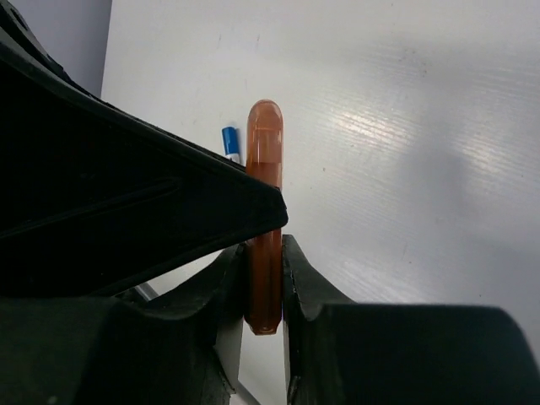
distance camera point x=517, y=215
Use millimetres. 215 millimetres
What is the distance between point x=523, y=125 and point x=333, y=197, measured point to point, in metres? 0.149 metres
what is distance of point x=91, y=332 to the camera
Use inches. 1.3 inches
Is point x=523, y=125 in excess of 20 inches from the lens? no
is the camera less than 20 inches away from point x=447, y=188 yes
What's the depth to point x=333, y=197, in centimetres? 30.3 centimetres
